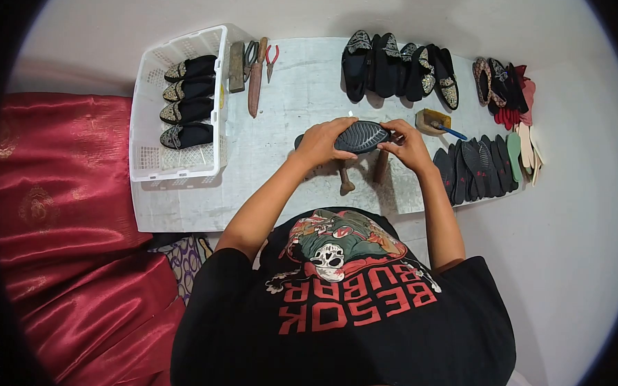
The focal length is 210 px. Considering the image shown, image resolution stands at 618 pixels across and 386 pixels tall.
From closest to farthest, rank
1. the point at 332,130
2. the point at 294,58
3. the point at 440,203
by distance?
1. the point at 440,203
2. the point at 332,130
3. the point at 294,58

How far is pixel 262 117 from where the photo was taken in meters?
0.657

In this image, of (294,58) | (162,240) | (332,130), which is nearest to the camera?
(332,130)

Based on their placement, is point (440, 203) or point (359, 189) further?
point (359, 189)

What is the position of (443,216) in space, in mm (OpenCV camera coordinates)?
(286, 53, 387)

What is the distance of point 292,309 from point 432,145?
0.749m

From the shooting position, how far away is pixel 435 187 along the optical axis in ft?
1.317

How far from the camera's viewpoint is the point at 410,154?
16.93 inches

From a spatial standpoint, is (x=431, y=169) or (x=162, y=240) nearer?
(x=431, y=169)

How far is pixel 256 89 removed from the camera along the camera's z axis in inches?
25.09

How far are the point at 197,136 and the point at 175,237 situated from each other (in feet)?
2.458

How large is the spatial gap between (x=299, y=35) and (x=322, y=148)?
48.9 cm

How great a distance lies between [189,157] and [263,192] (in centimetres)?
41.8

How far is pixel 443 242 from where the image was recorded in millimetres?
372

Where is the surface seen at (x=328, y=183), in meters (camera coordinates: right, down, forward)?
(0.064, -0.031, 0.694)

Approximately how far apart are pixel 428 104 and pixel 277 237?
2.339 ft

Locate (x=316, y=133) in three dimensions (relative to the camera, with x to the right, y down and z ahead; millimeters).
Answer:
(18, -136, 476)

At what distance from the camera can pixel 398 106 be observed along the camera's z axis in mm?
672

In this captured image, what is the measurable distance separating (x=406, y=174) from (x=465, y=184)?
282 mm

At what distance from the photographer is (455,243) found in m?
0.363

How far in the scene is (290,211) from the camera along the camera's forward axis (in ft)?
2.359

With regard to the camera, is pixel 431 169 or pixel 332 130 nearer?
pixel 431 169

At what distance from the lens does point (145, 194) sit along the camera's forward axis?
663 mm
